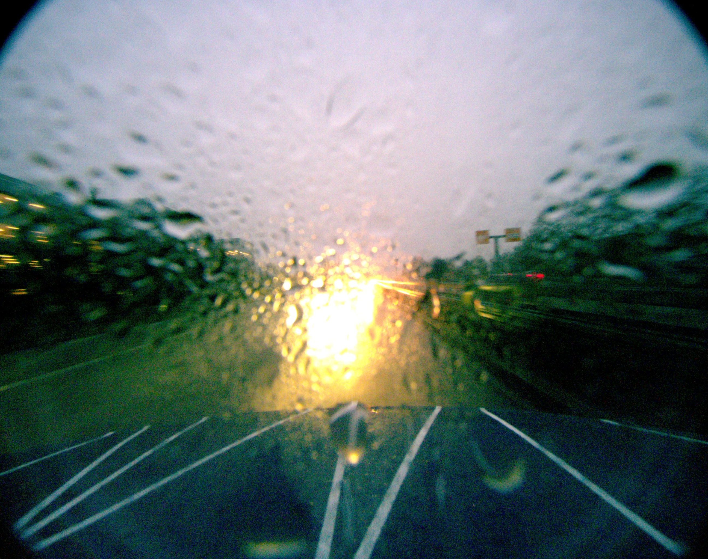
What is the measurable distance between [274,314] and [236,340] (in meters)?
5.86

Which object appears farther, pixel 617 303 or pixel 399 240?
pixel 399 240

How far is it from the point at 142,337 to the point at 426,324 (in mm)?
9927

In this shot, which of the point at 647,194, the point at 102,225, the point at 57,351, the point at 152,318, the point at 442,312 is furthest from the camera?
the point at 647,194

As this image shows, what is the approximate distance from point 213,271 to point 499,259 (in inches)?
1874

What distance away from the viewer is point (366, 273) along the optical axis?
81.8 ft

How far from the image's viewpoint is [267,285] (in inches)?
3118

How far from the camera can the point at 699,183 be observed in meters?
26.5

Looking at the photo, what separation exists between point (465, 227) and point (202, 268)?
135 ft

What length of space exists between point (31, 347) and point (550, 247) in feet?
197

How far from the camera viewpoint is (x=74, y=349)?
7.22m

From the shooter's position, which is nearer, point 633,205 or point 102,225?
point 102,225

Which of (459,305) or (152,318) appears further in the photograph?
(152,318)

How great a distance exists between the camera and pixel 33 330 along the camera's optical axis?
12194 millimetres

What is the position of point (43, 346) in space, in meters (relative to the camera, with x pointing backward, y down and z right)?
(-7.68, 1.98, -9.65)

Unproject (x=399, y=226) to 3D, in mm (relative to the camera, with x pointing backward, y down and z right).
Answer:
(-23859, -5330, 4223)

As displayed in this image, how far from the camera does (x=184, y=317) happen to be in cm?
1342

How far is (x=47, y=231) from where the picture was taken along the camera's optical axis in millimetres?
20672

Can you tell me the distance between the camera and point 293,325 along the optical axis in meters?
9.73

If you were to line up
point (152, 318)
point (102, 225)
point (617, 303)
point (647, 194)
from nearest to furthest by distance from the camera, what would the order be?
1. point (617, 303)
2. point (152, 318)
3. point (102, 225)
4. point (647, 194)

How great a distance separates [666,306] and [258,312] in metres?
14.7

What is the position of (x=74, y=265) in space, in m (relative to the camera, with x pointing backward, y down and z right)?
(-21.97, -1.43, -24.85)

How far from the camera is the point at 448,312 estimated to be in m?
9.99
